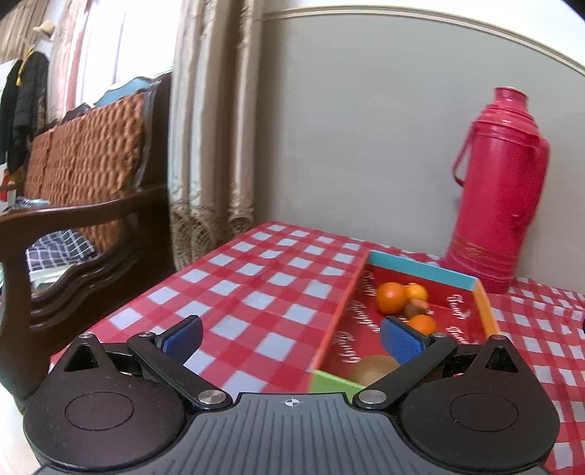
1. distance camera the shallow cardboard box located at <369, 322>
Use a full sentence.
The depth of the shallow cardboard box located at <369, 322> is 31.2 cm.
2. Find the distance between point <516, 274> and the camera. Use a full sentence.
From where the picture was taken, point <516, 274> is about 46.9 cm away.
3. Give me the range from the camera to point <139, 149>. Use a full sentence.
The depth of point <139, 149> is 60.9 cm.
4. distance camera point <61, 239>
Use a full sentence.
Point <61, 239> is at a depth of 67.2 cm.
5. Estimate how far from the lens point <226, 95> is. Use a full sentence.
The camera depth at point <226, 95> is 53.0 cm.
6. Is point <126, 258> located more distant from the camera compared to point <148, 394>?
Yes.
